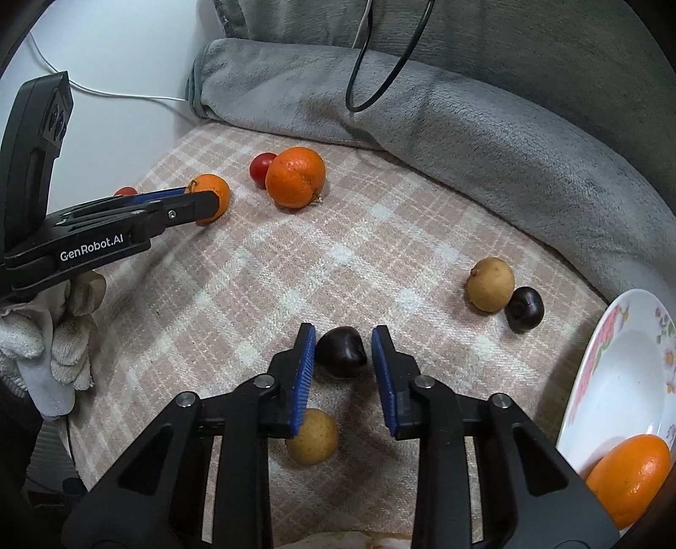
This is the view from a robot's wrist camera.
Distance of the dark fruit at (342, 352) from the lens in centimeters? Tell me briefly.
Close to 11.1 cm.
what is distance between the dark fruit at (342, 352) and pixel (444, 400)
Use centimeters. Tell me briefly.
Roughly 5.3 cm.
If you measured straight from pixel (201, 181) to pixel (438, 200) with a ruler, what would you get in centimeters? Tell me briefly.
Best guess: 16.5 cm.
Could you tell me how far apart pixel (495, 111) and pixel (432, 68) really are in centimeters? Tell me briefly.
Roughly 5.5 cm.
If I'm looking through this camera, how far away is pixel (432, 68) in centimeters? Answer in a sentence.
The depth is 13.1 cm.
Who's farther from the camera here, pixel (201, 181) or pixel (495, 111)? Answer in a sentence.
Pixel (201, 181) is further away.
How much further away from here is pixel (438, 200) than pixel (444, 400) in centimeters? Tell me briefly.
Estimated 9.6 cm.
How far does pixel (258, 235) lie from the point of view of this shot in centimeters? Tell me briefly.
About 16.4 cm from the camera.
